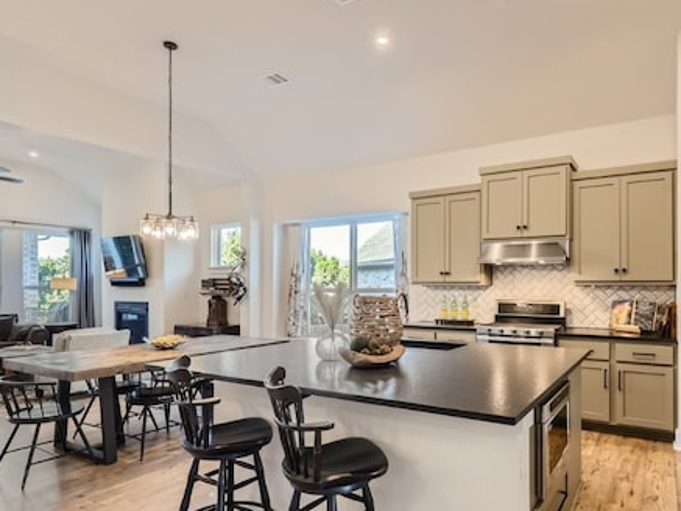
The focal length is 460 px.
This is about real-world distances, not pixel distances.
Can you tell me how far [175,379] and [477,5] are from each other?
10.9 ft

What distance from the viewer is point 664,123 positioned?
407cm

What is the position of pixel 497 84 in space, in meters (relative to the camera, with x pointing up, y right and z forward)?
(1.71, 1.60, 4.48)

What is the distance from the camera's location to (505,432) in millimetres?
1618

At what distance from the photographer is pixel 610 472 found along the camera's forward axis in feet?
9.75

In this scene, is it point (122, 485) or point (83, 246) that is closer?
point (122, 485)

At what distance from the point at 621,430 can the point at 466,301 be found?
6.86 feet

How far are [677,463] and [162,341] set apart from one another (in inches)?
170

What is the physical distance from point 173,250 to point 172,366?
6.20m

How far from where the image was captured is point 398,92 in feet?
16.4

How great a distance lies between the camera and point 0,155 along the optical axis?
8.60m

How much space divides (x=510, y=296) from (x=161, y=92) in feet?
14.9

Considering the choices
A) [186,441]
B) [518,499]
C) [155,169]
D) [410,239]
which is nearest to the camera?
[518,499]

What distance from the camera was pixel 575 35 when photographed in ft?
12.1

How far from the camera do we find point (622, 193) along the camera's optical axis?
3.98 m

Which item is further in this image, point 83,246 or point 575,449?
point 83,246

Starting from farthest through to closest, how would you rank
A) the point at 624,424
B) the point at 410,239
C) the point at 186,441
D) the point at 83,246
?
the point at 83,246 > the point at 410,239 > the point at 624,424 > the point at 186,441

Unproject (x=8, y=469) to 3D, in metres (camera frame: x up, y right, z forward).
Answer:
(-1.61, -2.45, 3.68)

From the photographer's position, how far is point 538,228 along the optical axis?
437 centimetres

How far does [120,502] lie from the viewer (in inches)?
118

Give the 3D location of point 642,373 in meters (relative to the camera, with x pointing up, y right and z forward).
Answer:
(-1.01, 2.59, 3.57)

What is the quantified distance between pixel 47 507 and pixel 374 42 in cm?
418
